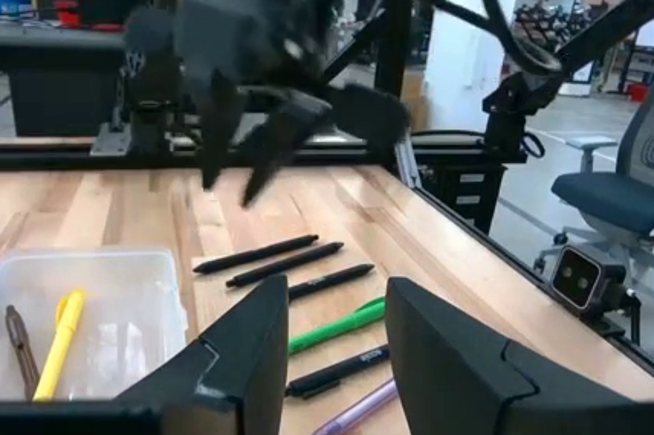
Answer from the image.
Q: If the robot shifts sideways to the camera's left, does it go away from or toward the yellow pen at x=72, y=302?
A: toward
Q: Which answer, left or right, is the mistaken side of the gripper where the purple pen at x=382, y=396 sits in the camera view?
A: left
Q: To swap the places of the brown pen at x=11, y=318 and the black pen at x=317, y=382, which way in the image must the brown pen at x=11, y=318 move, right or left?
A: right
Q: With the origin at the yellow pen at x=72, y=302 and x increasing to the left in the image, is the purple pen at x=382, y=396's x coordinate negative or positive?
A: negative
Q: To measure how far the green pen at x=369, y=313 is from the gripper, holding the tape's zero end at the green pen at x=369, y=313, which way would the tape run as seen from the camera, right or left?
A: left
